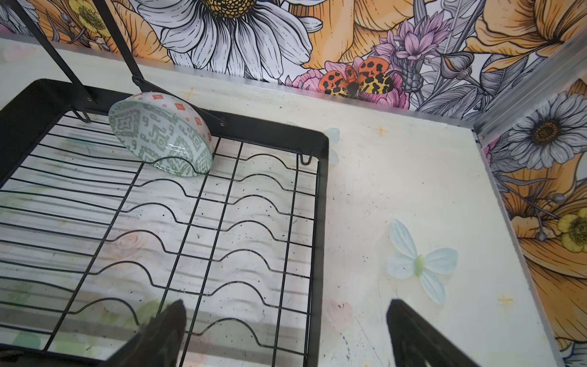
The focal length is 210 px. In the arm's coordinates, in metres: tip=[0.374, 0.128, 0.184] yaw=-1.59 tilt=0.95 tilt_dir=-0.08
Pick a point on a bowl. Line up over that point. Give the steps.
Bowl: at (160, 127)
Spot straight below the gripper: (273, 310)
Gap right in the picture ~ -0.166 m
Gap up in the picture ~ 0.213 m
Picture right, in the arm's axes = (cos(yaw), sin(yaw)) = (cos(-1.59), sin(-1.59)) = (-0.019, -1.000)
Picture up, in the arm's axes = (-sin(yaw), cos(yaw)) = (1.000, -0.019)
Move = gap right * picture right + gap up * picture up = -0.166 * (-0.019, -1.000) + 0.213 * (1.000, -0.019) = (0.216, 0.162) m
New position = tip + move = (0.374, 0.128) + (0.216, 0.162) = (0.590, 0.290) m
Length of the move = sqrt(0.216**2 + 0.162**2) = 0.270 m
Lined up already (within 0.02 m)? 0.270 >= 0.02, so no
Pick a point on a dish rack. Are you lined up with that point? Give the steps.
Dish rack: at (121, 237)
Spot straight below the gripper: (273, 310)
Gap right in the picture ~ -0.196 m
Gap up in the picture ~ 0.077 m
Picture right, in the arm's axes = (cos(yaw), sin(yaw)) = (cos(-1.59), sin(-1.59)) = (-0.019, -1.000)
Picture up, in the arm's axes = (-sin(yaw), cos(yaw)) = (1.000, -0.019)
Move = gap right * picture right + gap up * picture up = -0.196 * (-0.019, -1.000) + 0.077 * (1.000, -0.019) = (0.081, 0.195) m
New position = tip + move = (0.374, 0.128) + (0.081, 0.195) = (0.455, 0.323) m
Length of the move = sqrt(0.081**2 + 0.195**2) = 0.211 m
Lined up (within 0.02 m)? 0.211 >= 0.02, so no
